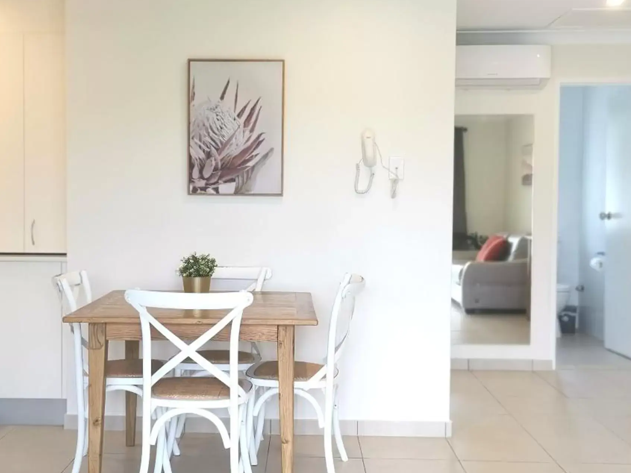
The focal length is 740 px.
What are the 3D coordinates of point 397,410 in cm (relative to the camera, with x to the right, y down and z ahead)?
(43, 92, 394)

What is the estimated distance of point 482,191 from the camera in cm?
562

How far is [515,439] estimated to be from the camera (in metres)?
3.92

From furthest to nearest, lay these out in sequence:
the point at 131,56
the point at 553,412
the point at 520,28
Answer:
the point at 520,28 → the point at 553,412 → the point at 131,56

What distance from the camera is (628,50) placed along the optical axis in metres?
5.35

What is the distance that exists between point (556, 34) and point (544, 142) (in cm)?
76

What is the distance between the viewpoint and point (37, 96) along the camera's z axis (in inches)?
159

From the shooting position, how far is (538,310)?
556 centimetres

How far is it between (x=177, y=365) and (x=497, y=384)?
2844 mm

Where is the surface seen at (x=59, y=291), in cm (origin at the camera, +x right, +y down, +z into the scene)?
(-121, 26, 342)

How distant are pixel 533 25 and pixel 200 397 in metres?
3.62

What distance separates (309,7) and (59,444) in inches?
101

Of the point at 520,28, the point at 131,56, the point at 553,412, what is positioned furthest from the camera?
the point at 520,28

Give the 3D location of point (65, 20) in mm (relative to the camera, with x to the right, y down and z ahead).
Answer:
(-1391, -1200, 3994)

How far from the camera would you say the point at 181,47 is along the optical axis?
380 centimetres

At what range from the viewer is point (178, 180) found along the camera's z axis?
384 cm

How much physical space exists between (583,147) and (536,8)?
233cm

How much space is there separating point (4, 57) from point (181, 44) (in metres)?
1.07

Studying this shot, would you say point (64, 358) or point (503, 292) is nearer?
point (64, 358)

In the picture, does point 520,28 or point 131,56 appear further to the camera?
point 520,28

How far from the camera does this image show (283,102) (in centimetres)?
380

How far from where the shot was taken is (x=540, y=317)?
18.2 feet
